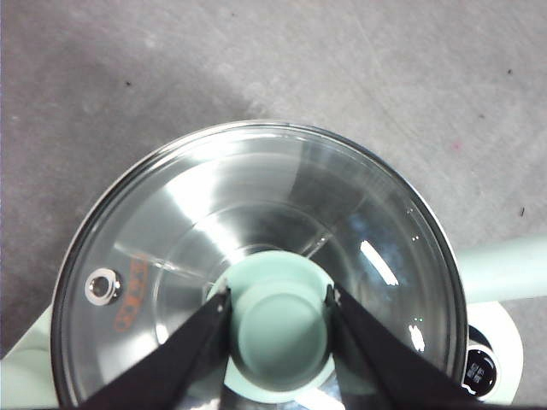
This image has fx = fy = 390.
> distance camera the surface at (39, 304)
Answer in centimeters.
about 27.4 cm
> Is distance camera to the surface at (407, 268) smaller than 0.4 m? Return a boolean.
true
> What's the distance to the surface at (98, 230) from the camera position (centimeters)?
about 14.9 cm
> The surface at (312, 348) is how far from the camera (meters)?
about 0.101 m
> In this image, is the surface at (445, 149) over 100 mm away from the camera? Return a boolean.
true
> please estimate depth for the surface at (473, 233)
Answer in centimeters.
about 31.7 cm
